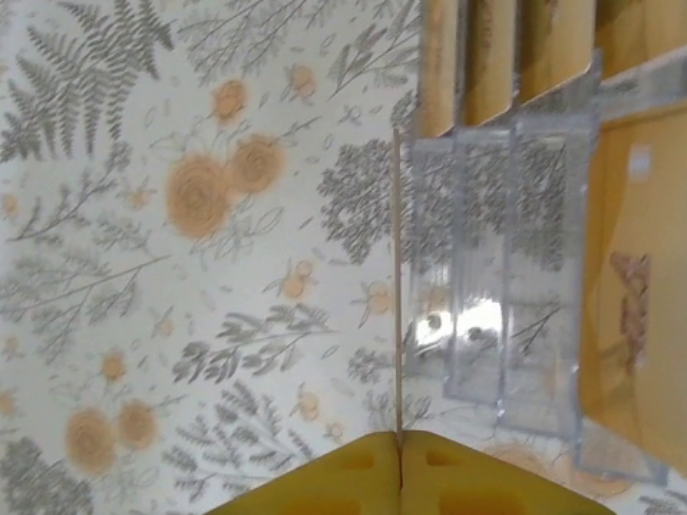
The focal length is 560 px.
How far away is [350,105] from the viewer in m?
0.275

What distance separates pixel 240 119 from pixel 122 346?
0.155 meters

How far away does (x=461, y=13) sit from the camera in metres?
0.206

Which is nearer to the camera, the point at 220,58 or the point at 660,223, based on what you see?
the point at 660,223

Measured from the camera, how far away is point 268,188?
298 mm

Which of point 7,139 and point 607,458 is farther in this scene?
point 7,139

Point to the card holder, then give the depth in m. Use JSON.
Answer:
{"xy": [542, 276], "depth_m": 0.238}

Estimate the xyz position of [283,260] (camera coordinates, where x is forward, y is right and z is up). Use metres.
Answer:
(0.296, -0.031, -0.001)

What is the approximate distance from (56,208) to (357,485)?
0.351 m

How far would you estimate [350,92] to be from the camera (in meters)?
0.275

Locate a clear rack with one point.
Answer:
(504, 290)

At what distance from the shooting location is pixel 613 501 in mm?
229

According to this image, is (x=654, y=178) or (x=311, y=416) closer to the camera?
(x=654, y=178)

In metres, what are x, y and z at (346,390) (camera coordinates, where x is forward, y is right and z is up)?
(0.283, 0.002, -0.067)

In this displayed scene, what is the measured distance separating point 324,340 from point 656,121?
0.624 ft

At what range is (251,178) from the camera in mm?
302

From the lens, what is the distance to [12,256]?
15.24 inches

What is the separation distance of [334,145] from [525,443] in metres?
0.167

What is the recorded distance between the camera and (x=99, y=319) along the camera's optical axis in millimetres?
355
